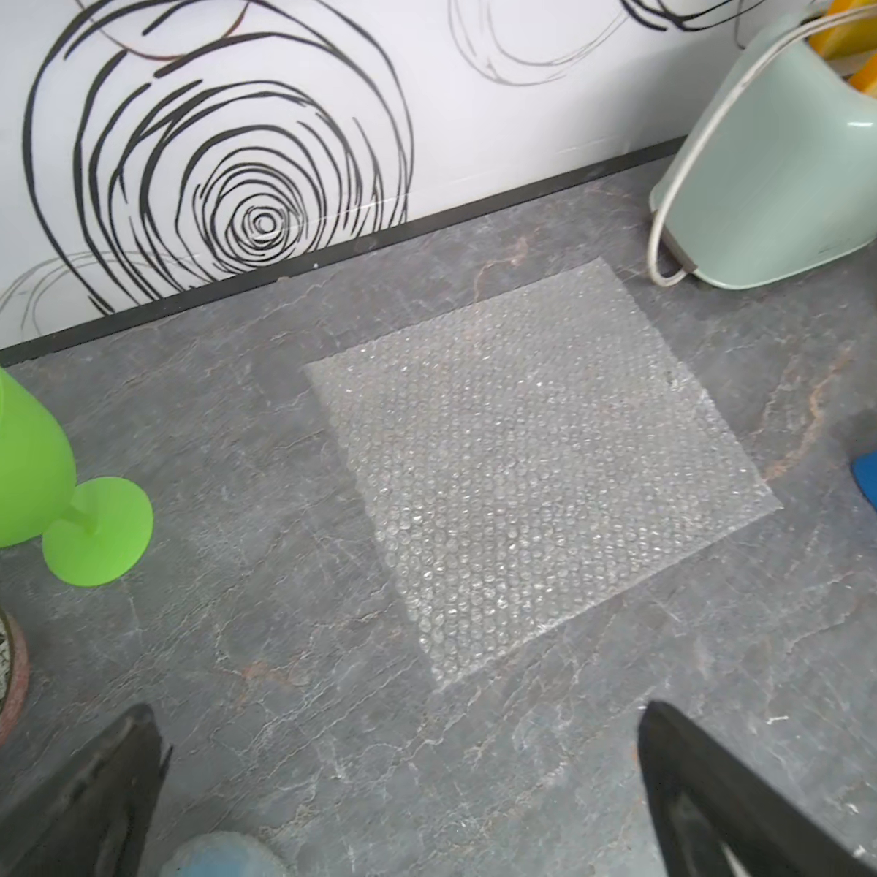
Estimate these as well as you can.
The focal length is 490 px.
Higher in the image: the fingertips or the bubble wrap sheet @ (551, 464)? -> In the image, the bubble wrap sheet @ (551, 464) appears higher than the fingertips.
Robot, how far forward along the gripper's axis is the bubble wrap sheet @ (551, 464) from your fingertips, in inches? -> 11 in forward.
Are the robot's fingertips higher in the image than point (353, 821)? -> Yes.
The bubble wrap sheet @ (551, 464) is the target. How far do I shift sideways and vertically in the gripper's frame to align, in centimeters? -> Move the gripper 12 cm to the right and 10 cm down.
